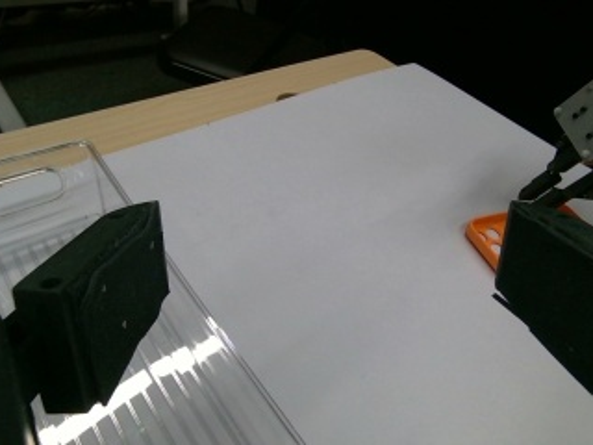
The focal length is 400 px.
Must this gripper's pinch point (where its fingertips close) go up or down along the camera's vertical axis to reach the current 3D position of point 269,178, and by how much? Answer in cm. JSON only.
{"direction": "up", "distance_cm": 4.5}

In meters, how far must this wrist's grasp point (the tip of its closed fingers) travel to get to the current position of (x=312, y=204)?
0.28

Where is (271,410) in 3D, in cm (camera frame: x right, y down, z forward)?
(-1.2, 8.8, 18.8)

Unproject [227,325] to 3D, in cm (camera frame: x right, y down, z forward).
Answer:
(-4.9, 7.3, 28.8)

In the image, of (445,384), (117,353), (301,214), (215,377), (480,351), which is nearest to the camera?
(117,353)

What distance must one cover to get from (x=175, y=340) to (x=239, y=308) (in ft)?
0.16

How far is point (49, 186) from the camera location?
345 millimetres

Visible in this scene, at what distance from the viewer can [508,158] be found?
1.664 ft

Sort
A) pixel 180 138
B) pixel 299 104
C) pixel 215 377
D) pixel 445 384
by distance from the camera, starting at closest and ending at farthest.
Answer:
pixel 215 377 → pixel 445 384 → pixel 180 138 → pixel 299 104

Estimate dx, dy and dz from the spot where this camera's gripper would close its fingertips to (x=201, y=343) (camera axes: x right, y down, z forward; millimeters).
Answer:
(-78, 81, 164)

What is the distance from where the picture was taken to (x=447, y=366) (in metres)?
0.30

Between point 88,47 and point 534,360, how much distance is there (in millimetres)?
1941

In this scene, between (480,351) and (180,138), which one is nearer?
(480,351)

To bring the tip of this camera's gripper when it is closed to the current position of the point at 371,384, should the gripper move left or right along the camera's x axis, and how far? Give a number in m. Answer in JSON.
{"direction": "right", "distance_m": 0.039}

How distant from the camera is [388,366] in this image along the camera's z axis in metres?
0.29

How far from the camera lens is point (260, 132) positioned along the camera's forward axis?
0.45 m

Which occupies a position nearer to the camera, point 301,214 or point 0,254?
point 0,254

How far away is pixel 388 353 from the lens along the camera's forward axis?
0.29 metres

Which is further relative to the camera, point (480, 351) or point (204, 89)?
point (204, 89)

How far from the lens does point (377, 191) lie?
1.365 ft

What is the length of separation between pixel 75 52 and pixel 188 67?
39.36 inches

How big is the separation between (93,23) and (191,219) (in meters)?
1.94

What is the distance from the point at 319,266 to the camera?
33.9 cm

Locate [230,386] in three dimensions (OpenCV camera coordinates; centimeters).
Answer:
(-4.2, 10.6, 26.0)

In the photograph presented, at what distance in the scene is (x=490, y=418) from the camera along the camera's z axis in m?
0.28

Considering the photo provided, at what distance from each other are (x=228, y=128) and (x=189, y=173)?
8.5 cm

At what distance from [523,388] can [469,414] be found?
54 mm
